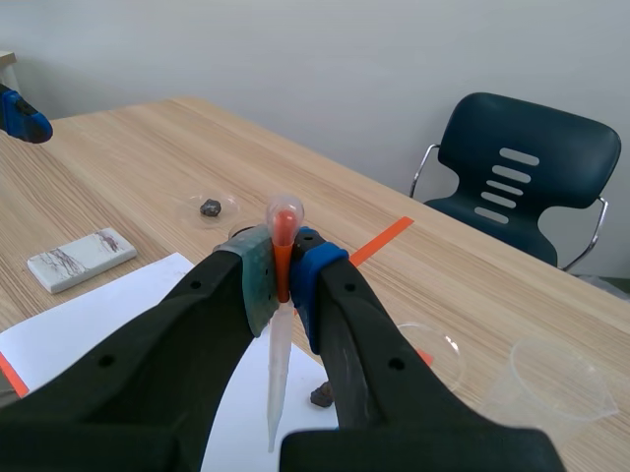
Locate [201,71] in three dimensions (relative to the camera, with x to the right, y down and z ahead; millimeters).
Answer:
(-362, -492, 1154)

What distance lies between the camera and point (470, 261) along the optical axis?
1.845 ft

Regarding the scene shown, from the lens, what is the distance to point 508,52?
40.81 inches

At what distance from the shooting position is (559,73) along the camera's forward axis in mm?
1050

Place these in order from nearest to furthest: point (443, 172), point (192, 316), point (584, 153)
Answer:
point (192, 316)
point (584, 153)
point (443, 172)

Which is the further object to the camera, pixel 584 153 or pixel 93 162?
pixel 584 153

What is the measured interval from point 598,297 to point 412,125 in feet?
2.589

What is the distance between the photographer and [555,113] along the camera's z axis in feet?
3.295

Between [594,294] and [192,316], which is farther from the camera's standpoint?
[594,294]

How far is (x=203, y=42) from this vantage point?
1.100 m

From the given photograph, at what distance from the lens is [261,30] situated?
3.524ft

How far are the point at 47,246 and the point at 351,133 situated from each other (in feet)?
3.076

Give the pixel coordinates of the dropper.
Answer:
(281, 365)

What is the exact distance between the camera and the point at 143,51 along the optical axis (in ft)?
3.683

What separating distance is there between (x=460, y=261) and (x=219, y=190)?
1.294ft

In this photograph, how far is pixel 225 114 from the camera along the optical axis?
0.903 m

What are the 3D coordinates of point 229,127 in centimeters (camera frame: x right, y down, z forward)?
(-20.2, -23.6, 84.8)

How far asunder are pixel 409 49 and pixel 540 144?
0.442 metres
